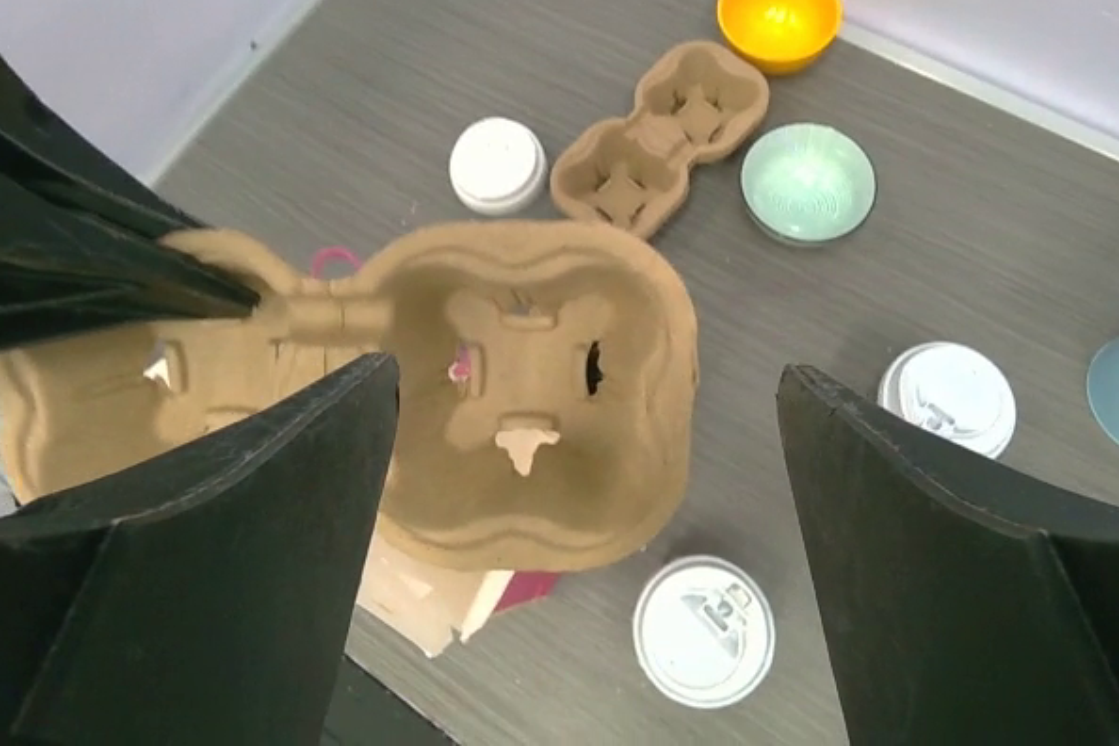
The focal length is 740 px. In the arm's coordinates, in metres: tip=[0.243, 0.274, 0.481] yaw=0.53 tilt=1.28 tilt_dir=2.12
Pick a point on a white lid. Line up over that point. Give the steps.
White lid: pixel (701, 618)
Spot straight below the gripper: (612, 463)
Error right in the image ≈ 0.039 m
Error up in the image ≈ -0.047 m
Image right, in the arm's axes = (cos(yaw), sin(yaw)) = (cos(0.53), sin(0.53)) = (0.863, 0.506)
Image up, in the arm's axes = (-sin(yaw), cos(yaw)) = (-0.506, 0.863)
Move = error right × image right + error up × image up = 0.039 × (0.863, 0.506) + (-0.047) × (-0.506, 0.863) = (0.057, -0.021) m
New position = tip + move = (0.243, 0.274) + (0.057, -0.021) = (0.300, 0.253) m
Distance to move = √(0.057² + (-0.021)²) = 0.061 m
Already lined up (within 0.02 m)? 0.061 ≥ 0.02, so no
